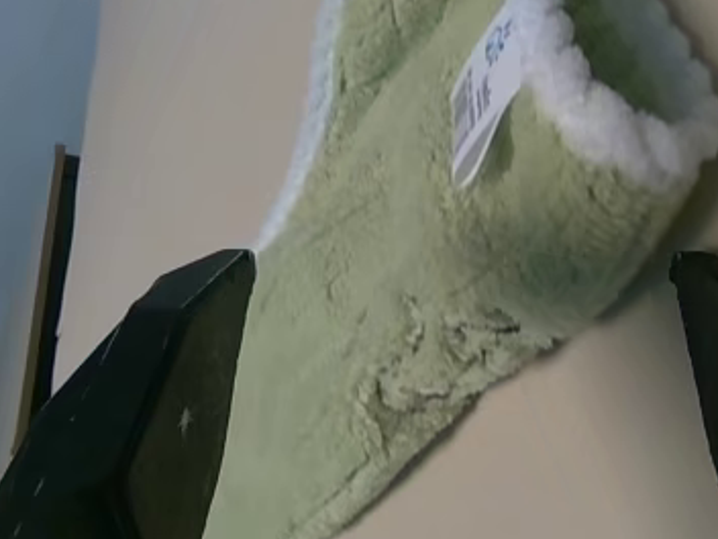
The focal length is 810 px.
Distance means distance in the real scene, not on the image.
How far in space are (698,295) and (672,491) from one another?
34mm

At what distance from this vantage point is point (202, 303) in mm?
105

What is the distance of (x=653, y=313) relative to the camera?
13.6 cm

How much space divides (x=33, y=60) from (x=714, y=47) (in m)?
1.814

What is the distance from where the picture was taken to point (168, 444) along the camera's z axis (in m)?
0.092

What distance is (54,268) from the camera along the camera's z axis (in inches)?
53.88

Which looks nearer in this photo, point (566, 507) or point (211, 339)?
point (211, 339)

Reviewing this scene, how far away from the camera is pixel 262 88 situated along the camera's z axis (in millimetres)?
359

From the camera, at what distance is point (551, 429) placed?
15.5cm

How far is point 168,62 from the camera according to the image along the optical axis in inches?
23.30

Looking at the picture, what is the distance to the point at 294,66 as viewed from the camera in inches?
12.67

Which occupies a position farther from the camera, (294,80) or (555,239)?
(294,80)

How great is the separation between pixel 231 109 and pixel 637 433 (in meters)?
0.309

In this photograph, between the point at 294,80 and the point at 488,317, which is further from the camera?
the point at 294,80

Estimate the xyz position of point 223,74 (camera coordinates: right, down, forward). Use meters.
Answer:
(-0.073, -0.106, 0.430)

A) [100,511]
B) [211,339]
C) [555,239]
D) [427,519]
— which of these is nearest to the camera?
[100,511]

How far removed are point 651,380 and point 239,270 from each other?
0.231 ft

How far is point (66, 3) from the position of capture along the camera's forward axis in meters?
1.603

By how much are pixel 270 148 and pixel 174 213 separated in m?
0.165

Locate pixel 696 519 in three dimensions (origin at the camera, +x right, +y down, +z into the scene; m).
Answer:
(0.051, 0.038, 0.122)

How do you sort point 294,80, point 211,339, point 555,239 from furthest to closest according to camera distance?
point 294,80
point 555,239
point 211,339

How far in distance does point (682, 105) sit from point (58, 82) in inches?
72.78

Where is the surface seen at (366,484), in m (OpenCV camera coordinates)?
(0.002, 0.054, 0.205)
